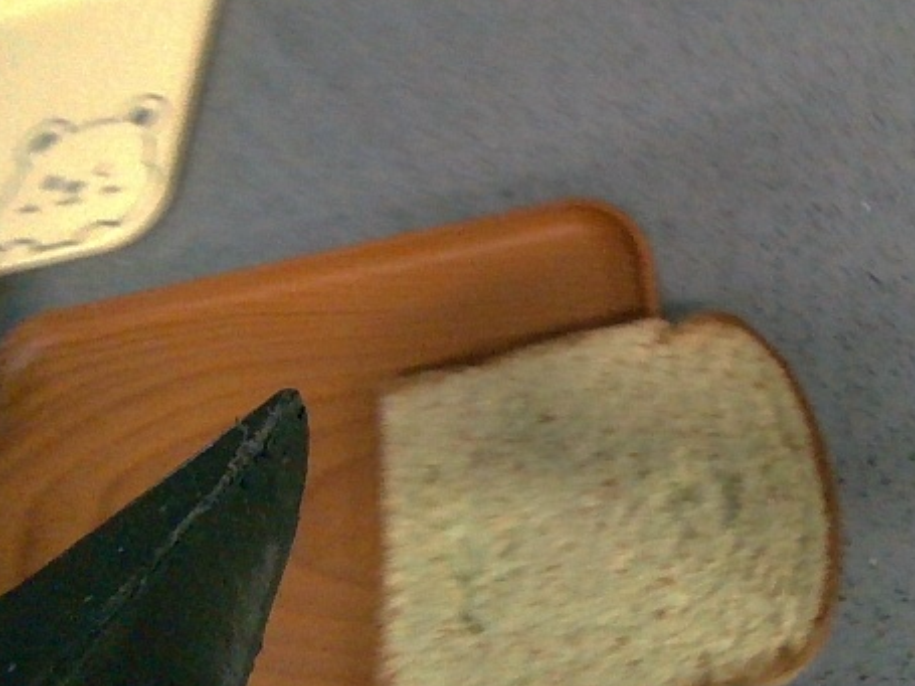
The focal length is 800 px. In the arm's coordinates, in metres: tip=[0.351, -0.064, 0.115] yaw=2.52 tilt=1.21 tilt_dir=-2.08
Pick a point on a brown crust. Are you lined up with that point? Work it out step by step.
Brown crust: pixel (763, 678)
Going straight down, the gripper lands at: (756, 650)
Error right in the image ≈ 0.000 m
Error up in the image ≈ -0.006 m
Image right, in the arm's axes = (cos(yaw), sin(yaw)) = (cos(2.52), sin(2.52)) = (-0.813, 0.582)
Image up, in the arm's axes = (-sin(yaw), cos(yaw)) = (-0.582, -0.813)
Move = error right × image right + error up × image up = 0.000 × (-0.813, 0.582) + (-0.006) × (-0.582, -0.813) = (0.003, 0.005) m
Goal = tip + move = (0.351, -0.064) + (0.003, 0.005) = (0.354, -0.059) m
Distance to move = √(0.003² + 0.005²) = 0.006 m
Lined up (within 0.02 m)? 0.006 < 0.02, so yes
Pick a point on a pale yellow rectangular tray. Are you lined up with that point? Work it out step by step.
Pale yellow rectangular tray: pixel (97, 151)
Going straight down, the gripper lands at: (756, 650)
Error right in the image ≈ -0.315 m
Error up in the image ≈ 0.254 m
Image right, in the arm's axes = (cos(yaw), sin(yaw)) = (cos(2.52), sin(2.52)) = (-0.813, 0.582)
Image up, in the arm's axes = (-sin(yaw), cos(yaw)) = (-0.582, -0.813)
Move = error right × image right + error up × image up = -0.315 × (-0.813, 0.582) + 0.254 × (-0.582, -0.813) = (0.108, -0.390) m
Goal = tip + move = (0.351, -0.064) + (0.108, -0.390) = (0.459, -0.454) m
Distance to move = √(0.108² + (-0.390)²) = 0.405 m
Lined up (within 0.02 m)? 0.405 ≥ 0.02, so no
